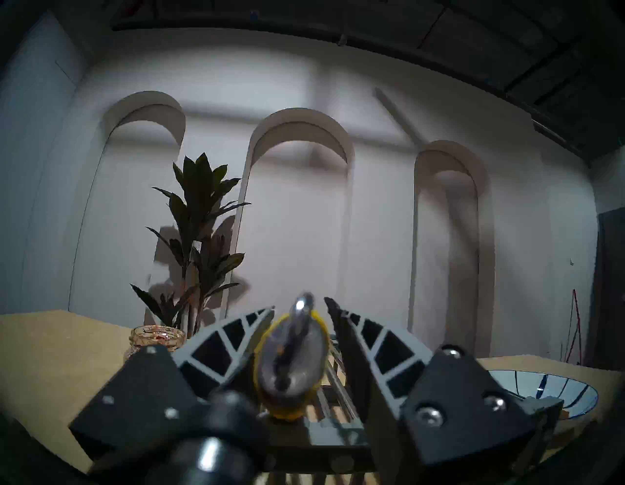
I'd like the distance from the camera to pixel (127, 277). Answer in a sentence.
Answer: Relative to the camera, pixel (127, 277) sits at a depth of 160.4cm.
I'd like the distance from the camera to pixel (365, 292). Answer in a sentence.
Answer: Relative to the camera, pixel (365, 292) sits at a depth of 163.4cm.
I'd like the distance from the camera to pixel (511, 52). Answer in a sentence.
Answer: Relative to the camera, pixel (511, 52) sits at a depth of 276.1cm.
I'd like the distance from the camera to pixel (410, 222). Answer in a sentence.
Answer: Relative to the camera, pixel (410, 222) sits at a depth of 175.4cm.
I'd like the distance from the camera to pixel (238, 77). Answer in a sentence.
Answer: Relative to the camera, pixel (238, 77) sits at a depth of 177.3cm.
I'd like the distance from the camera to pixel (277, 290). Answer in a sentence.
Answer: Relative to the camera, pixel (277, 290) sits at a depth of 175.4cm.
